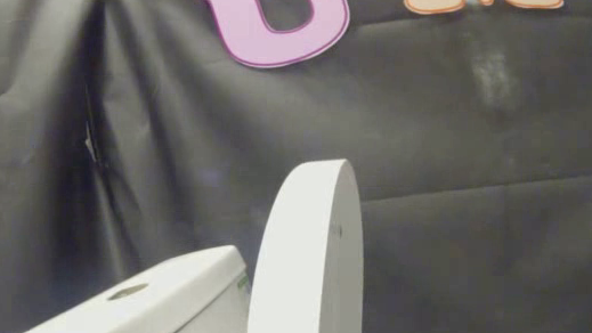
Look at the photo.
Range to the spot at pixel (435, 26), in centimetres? About 61.8 centimetres from the camera.
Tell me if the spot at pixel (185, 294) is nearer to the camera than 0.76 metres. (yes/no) yes
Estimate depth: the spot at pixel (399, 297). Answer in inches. The depth is 24.9 inches.
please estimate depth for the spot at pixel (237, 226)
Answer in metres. 0.708 metres, roughly.
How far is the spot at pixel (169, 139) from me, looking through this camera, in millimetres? Maybe 737 millimetres.
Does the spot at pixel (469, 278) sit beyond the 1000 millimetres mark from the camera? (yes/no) no
